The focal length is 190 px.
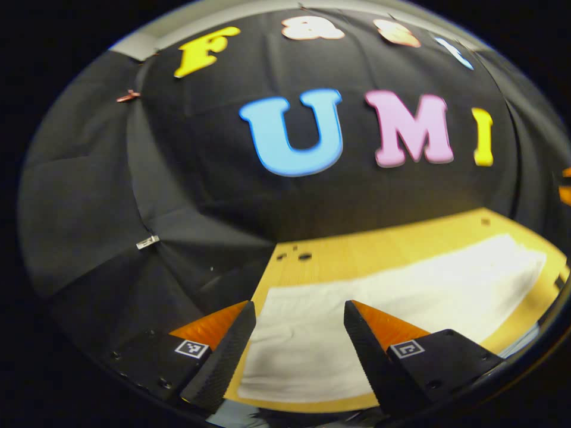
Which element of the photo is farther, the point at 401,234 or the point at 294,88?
the point at 401,234

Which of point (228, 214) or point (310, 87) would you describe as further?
point (228, 214)

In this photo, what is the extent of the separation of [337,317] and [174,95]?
0.960 metres

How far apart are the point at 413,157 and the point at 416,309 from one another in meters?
0.559

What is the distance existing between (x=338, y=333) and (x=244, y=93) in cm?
79.5

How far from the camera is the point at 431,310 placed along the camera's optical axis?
0.934 ft

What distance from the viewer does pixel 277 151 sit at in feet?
1.867

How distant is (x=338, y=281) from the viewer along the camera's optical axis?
1.712 ft

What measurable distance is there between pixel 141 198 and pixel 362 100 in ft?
2.924

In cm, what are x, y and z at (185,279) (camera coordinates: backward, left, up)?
(-66.3, 41.7, -30.0)

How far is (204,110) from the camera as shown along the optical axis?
1.713 ft

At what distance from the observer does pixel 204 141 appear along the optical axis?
58.0 centimetres

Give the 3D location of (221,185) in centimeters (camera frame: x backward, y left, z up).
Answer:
(-66.3, 23.5, 11.7)

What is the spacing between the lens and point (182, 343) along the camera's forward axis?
0.222ft

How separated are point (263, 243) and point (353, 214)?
1.361ft

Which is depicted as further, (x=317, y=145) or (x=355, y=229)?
(x=355, y=229)

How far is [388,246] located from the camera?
0.649 meters

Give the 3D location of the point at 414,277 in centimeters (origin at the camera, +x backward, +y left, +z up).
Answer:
(-42.5, -36.5, -20.8)

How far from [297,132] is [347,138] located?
162 mm

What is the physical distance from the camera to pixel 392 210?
671 mm

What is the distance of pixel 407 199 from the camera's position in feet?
2.087
